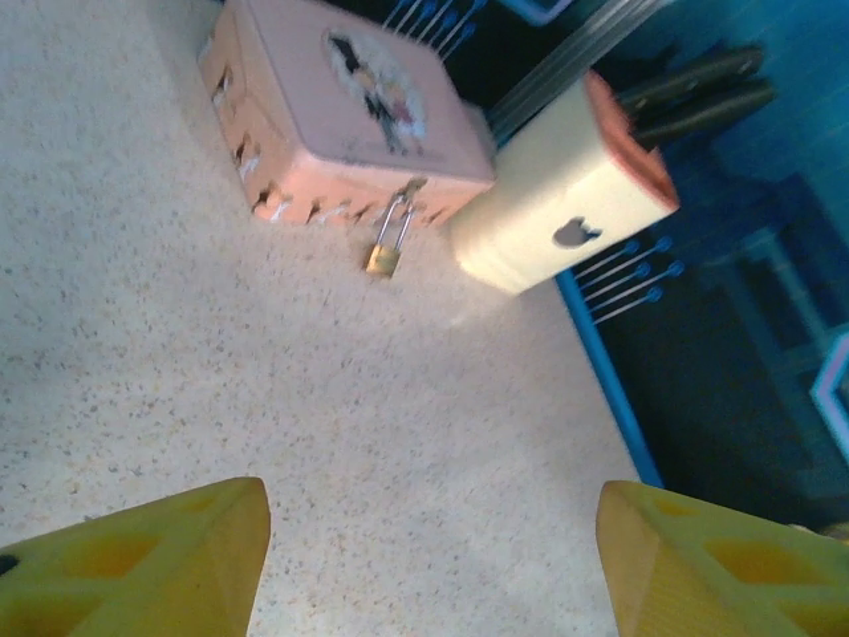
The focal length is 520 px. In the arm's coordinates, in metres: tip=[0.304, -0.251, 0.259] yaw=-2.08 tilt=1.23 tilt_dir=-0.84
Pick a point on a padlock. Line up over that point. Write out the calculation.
Padlock: pixel (386, 254)
Where the gripper would land: (87, 612)
Gap right in the image ~ 0.136 m
Gap up in the image ~ 0.294 m
Image right, in the arm's axes = (cos(yaw), sin(yaw)) = (cos(-2.08), sin(-2.08)) = (-0.487, -0.873)
Image up, in the arm's axes = (-sin(yaw), cos(yaw)) = (0.873, -0.487)
Move = gap right * image right + gap up * image up = 0.136 * (-0.487, -0.873) + 0.294 * (0.873, -0.487) = (0.190, -0.262) m
Target = tip + move = (0.304, -0.251) + (0.190, -0.262) = (0.494, -0.513) m
Distance to move = sqrt(0.190**2 + (-0.262)**2) = 0.324 m
Lined up already (within 0.02 m)? 0.324 >= 0.02, so no
